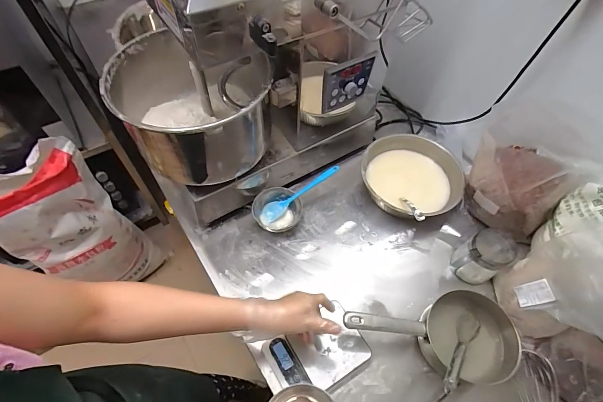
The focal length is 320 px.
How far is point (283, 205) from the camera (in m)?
0.737
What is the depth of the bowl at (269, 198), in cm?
76.6
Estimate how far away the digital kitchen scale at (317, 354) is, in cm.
60.2
